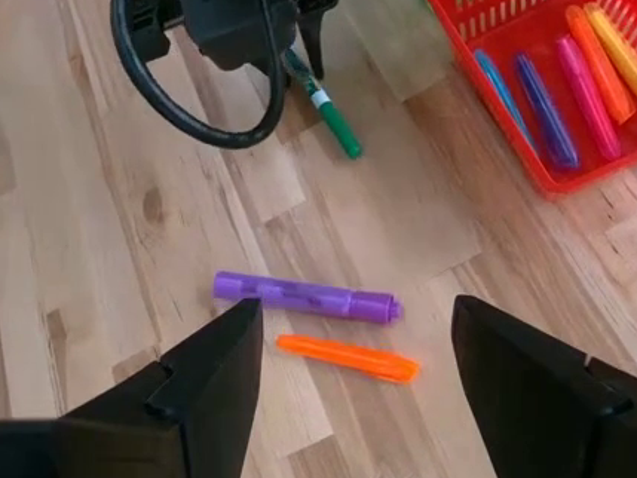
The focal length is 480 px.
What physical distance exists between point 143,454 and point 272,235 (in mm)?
283

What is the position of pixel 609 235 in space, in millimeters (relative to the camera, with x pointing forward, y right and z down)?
(271, 164, -2)

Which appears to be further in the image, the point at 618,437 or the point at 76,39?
the point at 76,39

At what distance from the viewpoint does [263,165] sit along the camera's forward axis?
0.350 m

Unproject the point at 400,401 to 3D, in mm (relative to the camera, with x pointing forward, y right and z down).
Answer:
(277, 47, 93)

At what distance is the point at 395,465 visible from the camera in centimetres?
26.9

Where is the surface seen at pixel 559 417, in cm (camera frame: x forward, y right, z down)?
(6.8, 3.4, 2.5)

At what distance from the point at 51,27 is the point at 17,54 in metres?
0.044

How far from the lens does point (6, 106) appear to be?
45.1 cm

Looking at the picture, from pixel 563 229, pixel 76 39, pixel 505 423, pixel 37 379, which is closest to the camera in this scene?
pixel 505 423

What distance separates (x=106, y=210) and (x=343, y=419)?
0.799 feet

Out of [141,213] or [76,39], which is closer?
[141,213]

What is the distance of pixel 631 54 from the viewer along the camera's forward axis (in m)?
0.284

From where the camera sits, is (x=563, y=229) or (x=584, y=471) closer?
(x=584, y=471)

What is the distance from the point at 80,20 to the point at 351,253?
36.3 cm

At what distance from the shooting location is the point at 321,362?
0.974 feet

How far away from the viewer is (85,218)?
1.258 feet

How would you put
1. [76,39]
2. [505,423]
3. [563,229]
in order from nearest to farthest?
[505,423] < [563,229] < [76,39]

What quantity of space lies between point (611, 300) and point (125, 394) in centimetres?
27.0

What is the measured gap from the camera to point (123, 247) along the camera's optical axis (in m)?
0.364

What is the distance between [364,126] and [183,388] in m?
0.291

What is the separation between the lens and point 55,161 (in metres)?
0.412

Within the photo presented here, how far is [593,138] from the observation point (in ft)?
0.924
